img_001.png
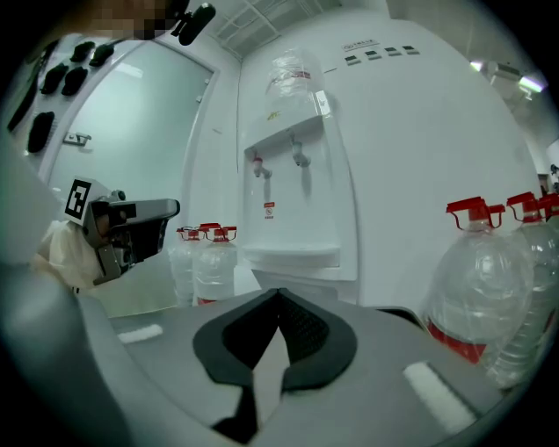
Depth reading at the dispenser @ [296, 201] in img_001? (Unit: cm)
31 cm
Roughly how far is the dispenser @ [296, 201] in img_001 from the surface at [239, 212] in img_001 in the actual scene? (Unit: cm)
17 cm
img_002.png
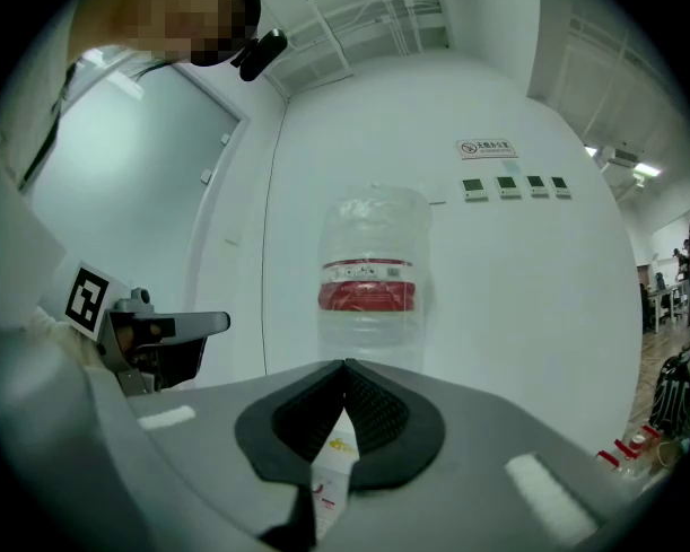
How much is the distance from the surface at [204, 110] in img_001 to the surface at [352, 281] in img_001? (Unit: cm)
157 cm
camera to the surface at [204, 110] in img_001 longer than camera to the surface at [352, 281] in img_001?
yes
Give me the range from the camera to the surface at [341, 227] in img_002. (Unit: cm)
36 cm
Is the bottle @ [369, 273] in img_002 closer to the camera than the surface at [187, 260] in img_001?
yes
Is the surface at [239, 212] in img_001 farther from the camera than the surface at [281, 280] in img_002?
no
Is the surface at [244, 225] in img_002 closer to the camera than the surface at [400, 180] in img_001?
no
